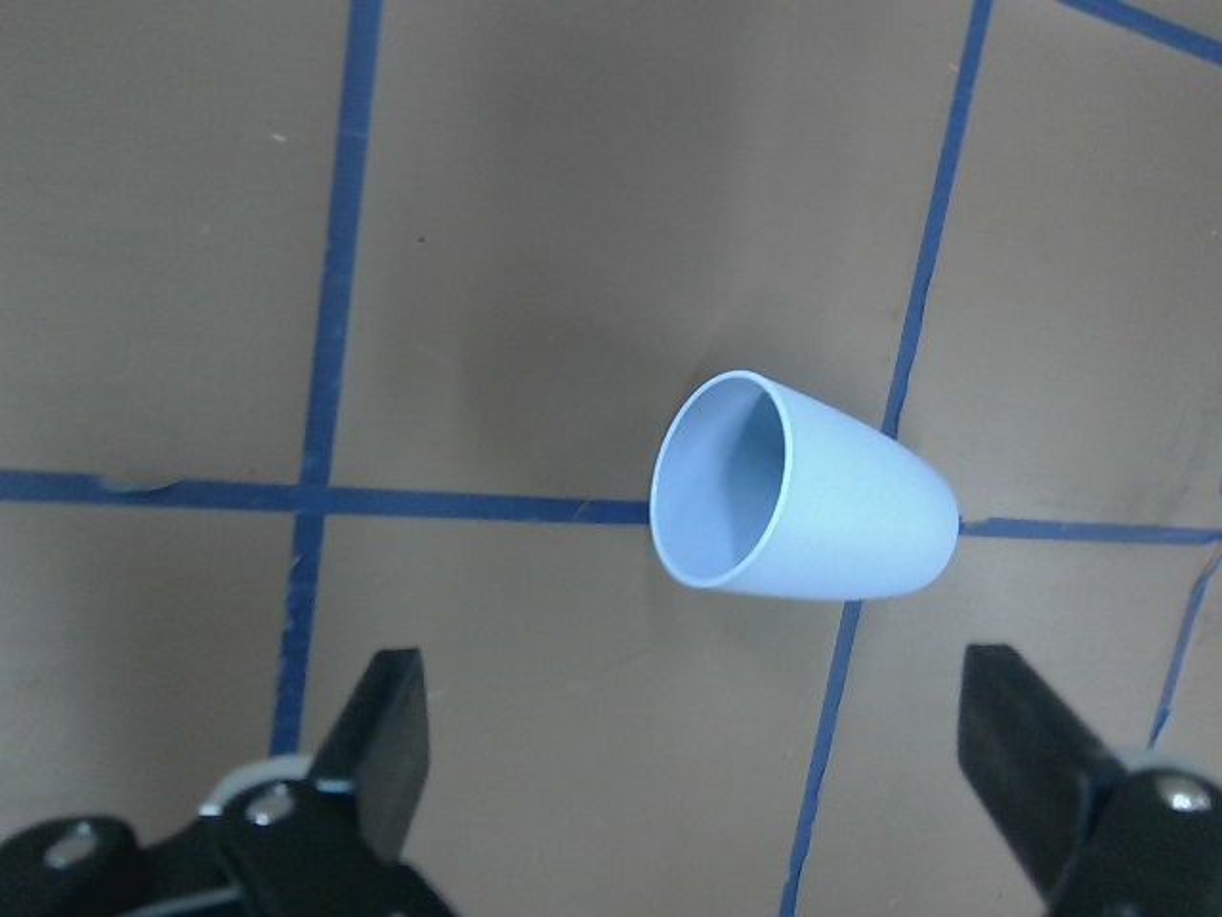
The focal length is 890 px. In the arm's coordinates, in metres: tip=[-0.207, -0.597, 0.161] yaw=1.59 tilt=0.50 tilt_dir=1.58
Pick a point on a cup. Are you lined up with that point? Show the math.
Cup: at (783, 497)
Going straight down, the gripper lands at: (418, 469)
Offset right in the picture ≈ 0.098 m
Offset up in the picture ≈ -0.005 m
Picture right, in the arm's axes = (cos(yaw), sin(yaw)) = (cos(1.59), sin(1.59)) = (-0.019, 1.000)
Picture up, in the arm's axes = (-sin(yaw), cos(yaw)) = (-1.000, -0.019)
Move = offset right × picture right + offset up × picture up = 0.098 × (-0.019, 1.000) + (-0.005) × (-1.000, -0.019) = (0.003, 0.098) m
Target = tip + move = (-0.207, -0.597) + (0.003, 0.098) = (-0.204, -0.499) m
Length of the move = √(0.003² + 0.098²) = 0.098 m
Lined up (within 0.02 m)? 0.098 ≥ 0.02, so no
